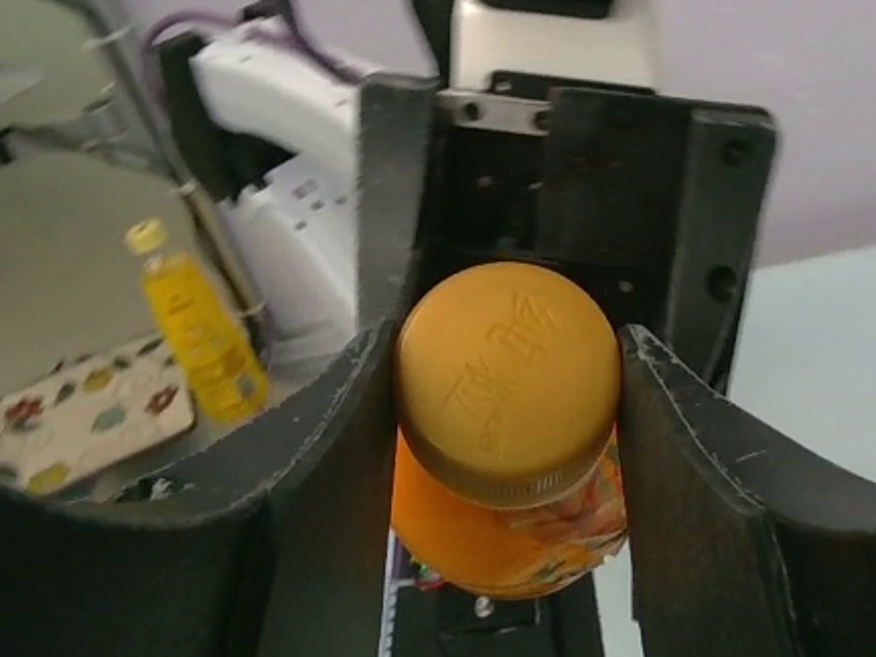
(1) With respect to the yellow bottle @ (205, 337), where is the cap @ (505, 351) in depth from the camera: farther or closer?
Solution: closer
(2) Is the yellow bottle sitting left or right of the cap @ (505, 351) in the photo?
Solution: left
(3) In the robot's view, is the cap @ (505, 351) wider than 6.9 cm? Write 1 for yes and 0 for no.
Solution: 0
